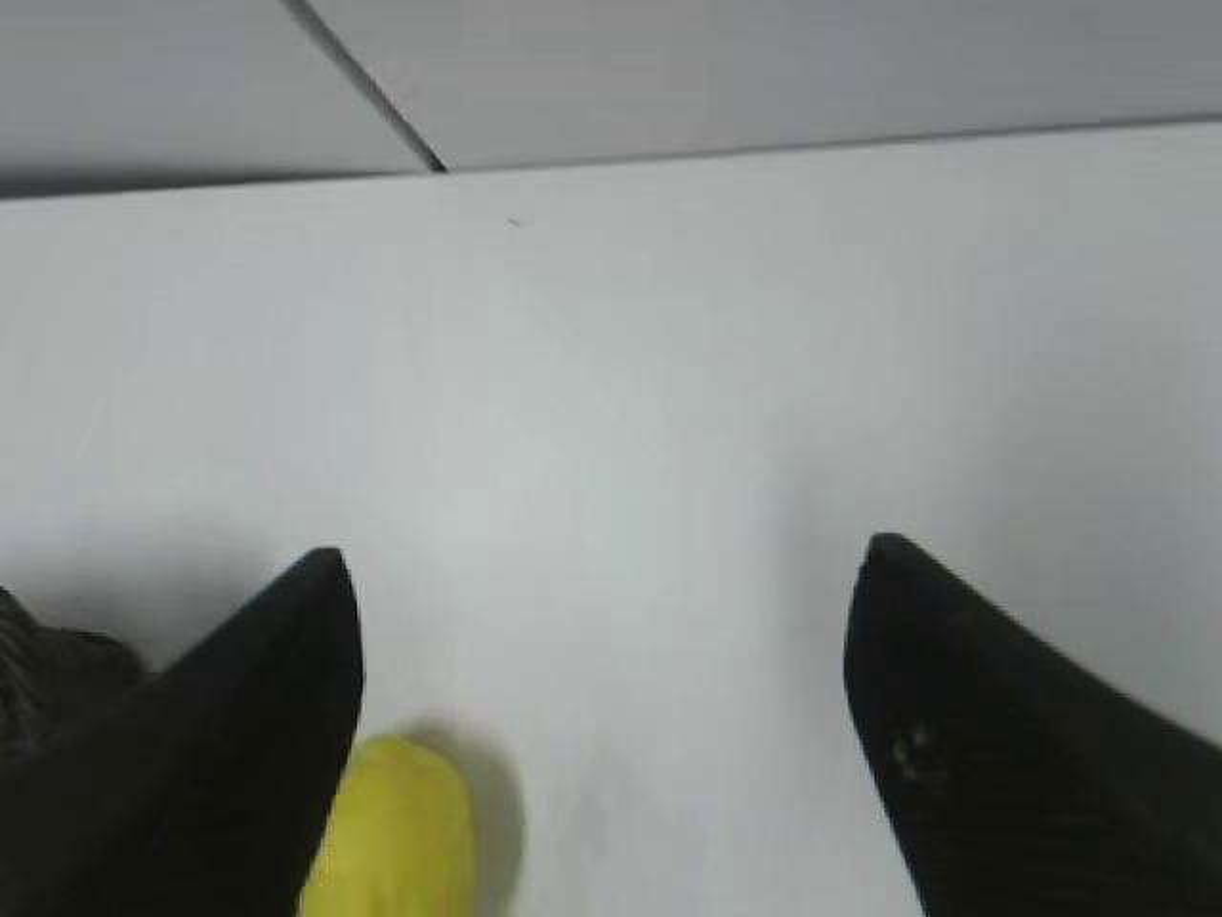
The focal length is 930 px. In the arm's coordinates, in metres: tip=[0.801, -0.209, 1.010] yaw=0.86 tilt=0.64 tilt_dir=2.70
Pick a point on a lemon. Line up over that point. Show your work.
Lemon: pixel (392, 841)
Spot straight below the gripper: (717, 604)
Offset right in the image ≈ -0.097 m
Offset up in the image ≈ -0.069 m
Image right, in the arm's axes = (cos(yaw), sin(yaw)) = (cos(0.86), sin(0.86)) = (0.652, 0.758)
Image up, in the arm's axes = (-sin(yaw), cos(yaw)) = (-0.758, 0.652)
Move = offset right × image right + offset up × image up = -0.097 × (0.652, 0.758) + (-0.069) × (-0.758, 0.652) = (-0.011, -0.119) m
Target = tip + move = (0.801, -0.209) + (-0.011, -0.119) = (0.790, -0.328) m
Distance to move = √((-0.011)² + (-0.119)²) = 0.120 m
Already lined up (within 0.02 m)? 0.120 ≥ 0.02, so no
